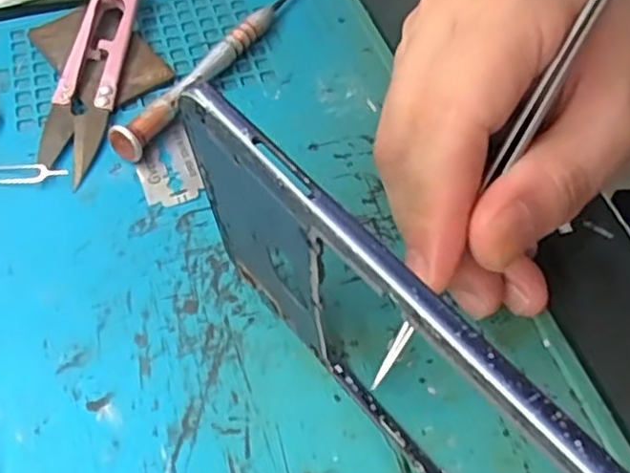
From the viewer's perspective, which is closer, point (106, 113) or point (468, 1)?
point (468, 1)

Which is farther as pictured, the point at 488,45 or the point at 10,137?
the point at 10,137

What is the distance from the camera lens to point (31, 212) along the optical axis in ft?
0.701

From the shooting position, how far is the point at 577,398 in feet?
0.628

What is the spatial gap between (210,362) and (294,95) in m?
0.114

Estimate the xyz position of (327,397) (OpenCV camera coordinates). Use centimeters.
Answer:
(0.3, 4.5, 18.5)

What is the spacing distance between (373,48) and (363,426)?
0.512 feet

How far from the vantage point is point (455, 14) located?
0.182m

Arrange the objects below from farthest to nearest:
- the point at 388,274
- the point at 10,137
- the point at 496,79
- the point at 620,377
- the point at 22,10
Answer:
the point at 22,10, the point at 10,137, the point at 620,377, the point at 496,79, the point at 388,274

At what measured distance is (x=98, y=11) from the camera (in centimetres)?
26.5

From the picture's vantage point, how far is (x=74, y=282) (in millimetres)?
201

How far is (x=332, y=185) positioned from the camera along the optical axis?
230 millimetres

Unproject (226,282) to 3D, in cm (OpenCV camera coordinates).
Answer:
(-2.8, 1.4, 20.4)

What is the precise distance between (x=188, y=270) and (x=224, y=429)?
5.2cm

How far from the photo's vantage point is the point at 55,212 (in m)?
0.214

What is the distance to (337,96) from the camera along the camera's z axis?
9.99 inches

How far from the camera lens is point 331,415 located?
0.600 feet

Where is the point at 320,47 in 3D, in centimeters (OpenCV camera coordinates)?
(0.1, -7.7, 27.0)

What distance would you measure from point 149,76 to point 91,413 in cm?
13.4

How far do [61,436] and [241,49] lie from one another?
6.28 inches

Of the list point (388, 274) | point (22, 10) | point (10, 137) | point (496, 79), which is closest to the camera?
point (388, 274)

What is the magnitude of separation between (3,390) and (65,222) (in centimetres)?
5.9

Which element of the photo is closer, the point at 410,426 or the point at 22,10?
the point at 410,426
